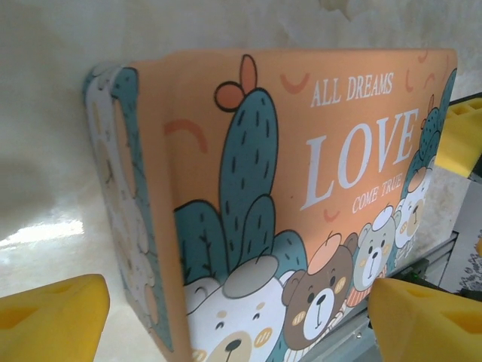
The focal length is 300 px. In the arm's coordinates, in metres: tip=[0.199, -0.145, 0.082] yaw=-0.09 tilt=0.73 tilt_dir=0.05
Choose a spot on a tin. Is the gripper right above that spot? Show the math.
Tin: pixel (286, 196)
Spot straight below the gripper: (238, 291)
Error right in the picture ≈ 0.016 m
Error up in the picture ≈ 0.030 m
Picture right, in the arm's axes = (cos(yaw), sin(yaw)) = (cos(-0.09), sin(-0.09)) = (0.996, -0.090)
Picture up, in the arm's axes = (-sin(yaw), cos(yaw)) = (0.090, 0.996)
Move = error right × picture right + error up × picture up = 0.016 × (0.996, -0.090) + 0.030 × (0.090, 0.996) = (0.019, 0.028) m
Goal = tip + move = (0.199, -0.145) + (0.019, 0.028) = (0.218, -0.117) m
Length of the move = √(0.019² + 0.028²) = 0.034 m
Lined up (within 0.02 m)? 0.034 ≥ 0.02, so no
